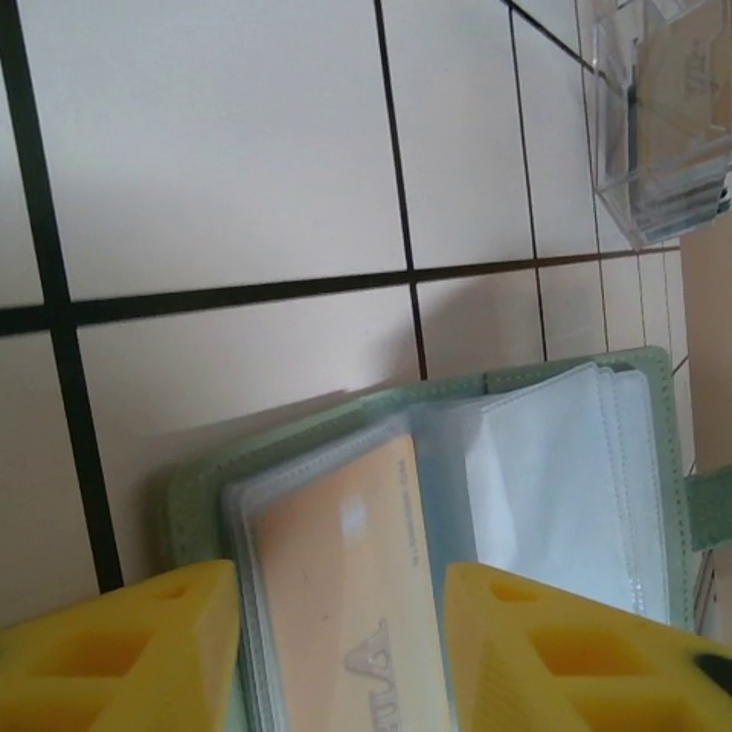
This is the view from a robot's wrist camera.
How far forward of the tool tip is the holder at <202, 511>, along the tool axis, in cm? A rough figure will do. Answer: 1 cm
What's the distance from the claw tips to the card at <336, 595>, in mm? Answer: 24 mm
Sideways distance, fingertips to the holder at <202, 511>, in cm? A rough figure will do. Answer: 2 cm to the left
